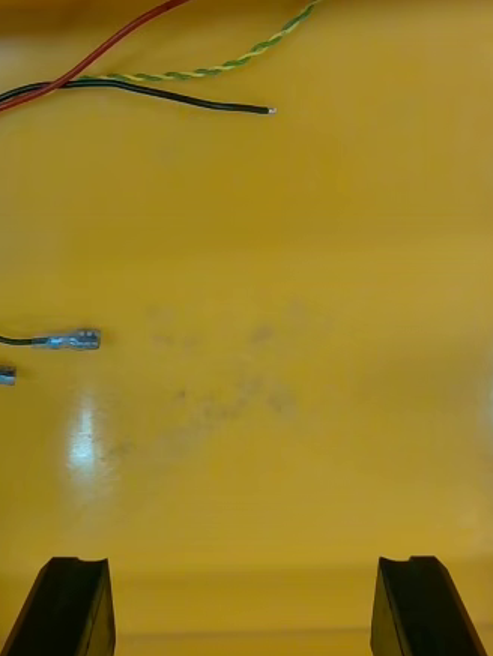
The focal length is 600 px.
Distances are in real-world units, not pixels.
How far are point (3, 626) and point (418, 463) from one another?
206 millimetres

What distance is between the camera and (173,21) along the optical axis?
0.163 m

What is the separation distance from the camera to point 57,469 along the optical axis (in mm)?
239

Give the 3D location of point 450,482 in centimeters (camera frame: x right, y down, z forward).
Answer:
(8.1, 6.1, 23.9)

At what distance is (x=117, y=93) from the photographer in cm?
17.3

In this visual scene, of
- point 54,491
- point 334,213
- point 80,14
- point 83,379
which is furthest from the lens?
point 54,491

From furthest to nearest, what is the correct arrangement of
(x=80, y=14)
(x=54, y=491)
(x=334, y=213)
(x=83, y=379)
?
(x=54, y=491)
(x=83, y=379)
(x=334, y=213)
(x=80, y=14)

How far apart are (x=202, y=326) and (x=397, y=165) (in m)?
0.084

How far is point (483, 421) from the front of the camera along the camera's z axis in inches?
8.88

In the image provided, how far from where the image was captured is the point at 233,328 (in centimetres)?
20.9

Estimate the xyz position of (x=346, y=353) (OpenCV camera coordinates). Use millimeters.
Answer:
(35, 9, 213)

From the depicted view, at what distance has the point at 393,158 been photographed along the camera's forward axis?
18.1 centimetres

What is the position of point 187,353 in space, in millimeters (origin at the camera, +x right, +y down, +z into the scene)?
(-21, 9, 214)

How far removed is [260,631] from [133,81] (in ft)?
0.796

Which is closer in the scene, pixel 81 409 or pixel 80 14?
pixel 80 14

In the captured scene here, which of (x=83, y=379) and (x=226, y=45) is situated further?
(x=83, y=379)

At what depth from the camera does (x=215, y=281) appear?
0.201 m

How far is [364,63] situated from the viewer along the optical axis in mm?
168

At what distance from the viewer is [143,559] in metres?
0.262

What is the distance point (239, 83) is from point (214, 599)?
0.718ft

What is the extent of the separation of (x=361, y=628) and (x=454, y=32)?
25.0 cm

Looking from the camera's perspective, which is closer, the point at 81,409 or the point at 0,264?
the point at 0,264

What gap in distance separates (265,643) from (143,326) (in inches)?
6.64
